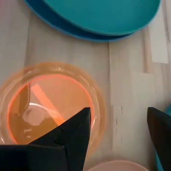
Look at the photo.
Question: Looking at the image, does the orange plate at x=46, y=107 sit to the right of the end effector?
(A) Yes (B) No
Answer: B

Question: Let me know the depth of the orange plate at x=46, y=107.
(A) 1.3 inches (B) 4.8 inches (C) 9.0 inches (D) 2.5 inches
Answer: C

